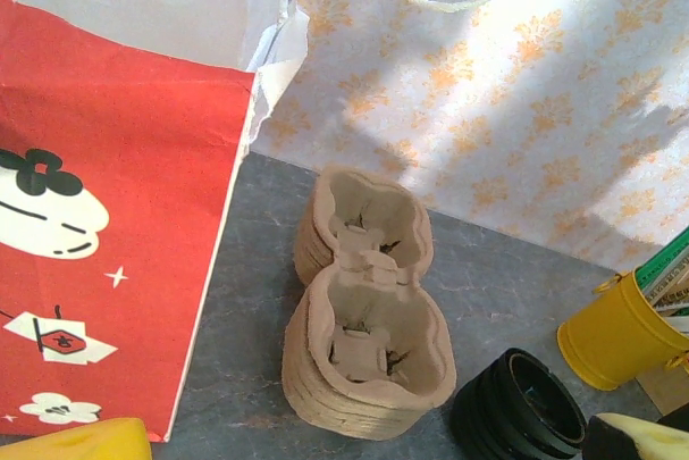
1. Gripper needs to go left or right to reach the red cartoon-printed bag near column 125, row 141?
Left
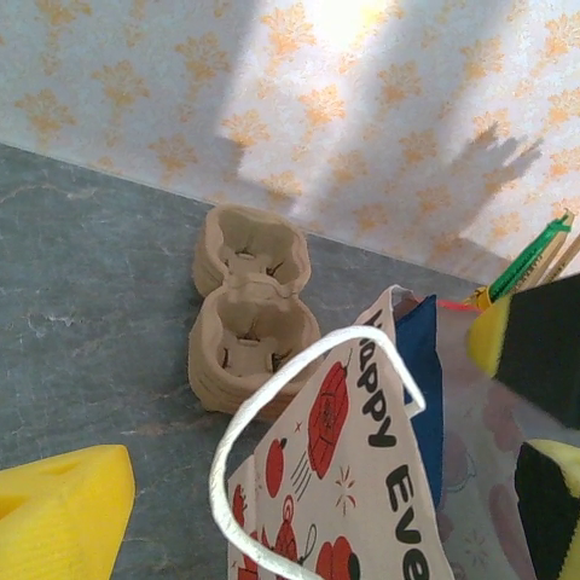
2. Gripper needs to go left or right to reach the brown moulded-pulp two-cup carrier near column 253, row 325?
Left
